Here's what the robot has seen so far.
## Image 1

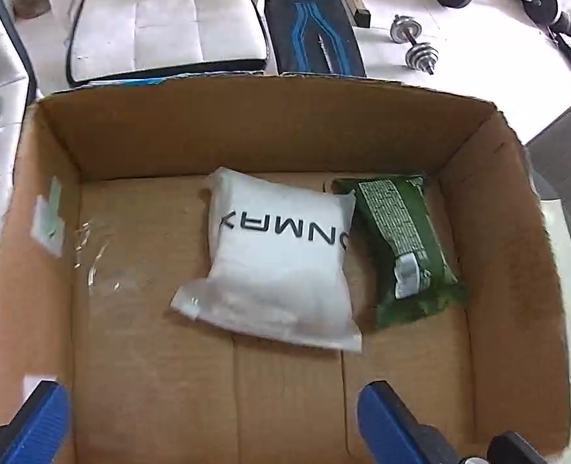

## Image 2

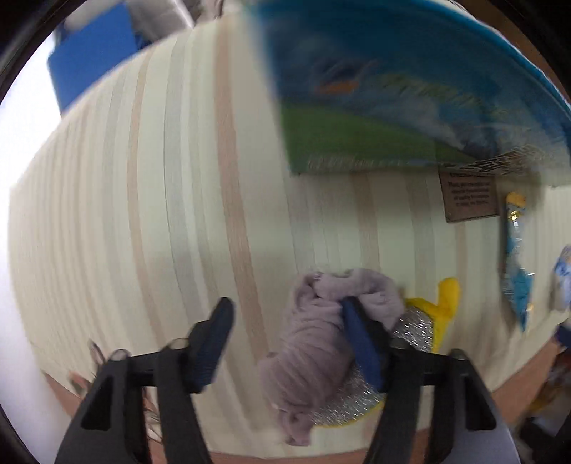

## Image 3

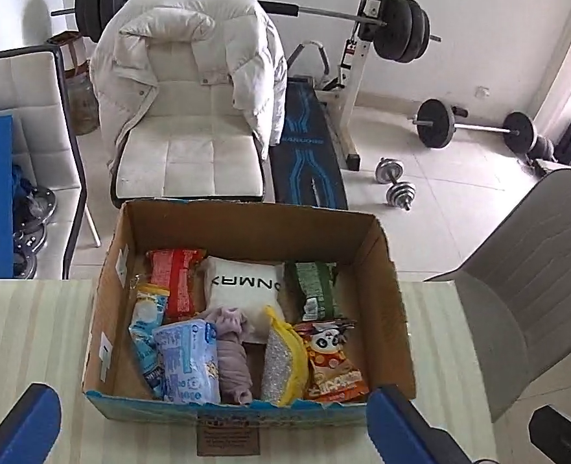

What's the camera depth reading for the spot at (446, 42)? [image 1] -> ~165.5 centimeters.
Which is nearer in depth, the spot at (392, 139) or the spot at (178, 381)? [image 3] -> The spot at (178, 381).
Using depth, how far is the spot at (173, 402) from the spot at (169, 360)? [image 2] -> ~2.0 centimeters.
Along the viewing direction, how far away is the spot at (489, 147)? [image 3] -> ~242.5 centimeters.
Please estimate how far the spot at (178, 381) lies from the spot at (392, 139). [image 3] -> ~208.0 centimeters.
